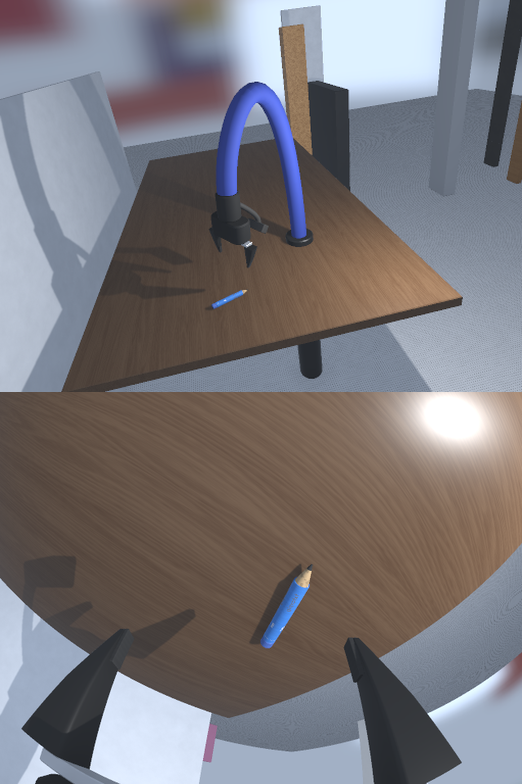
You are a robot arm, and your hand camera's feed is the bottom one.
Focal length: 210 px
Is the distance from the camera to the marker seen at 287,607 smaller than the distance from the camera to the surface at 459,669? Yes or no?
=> yes
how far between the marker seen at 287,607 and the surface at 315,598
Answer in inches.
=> The distance is about 1.1 in.
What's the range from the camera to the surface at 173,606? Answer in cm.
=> It's roughly 20.5 cm from the lens.
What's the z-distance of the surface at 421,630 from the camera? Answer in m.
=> Depth: 0.205 m.
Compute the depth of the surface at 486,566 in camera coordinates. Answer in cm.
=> Depth: 13.8 cm.
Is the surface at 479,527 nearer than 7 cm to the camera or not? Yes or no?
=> no
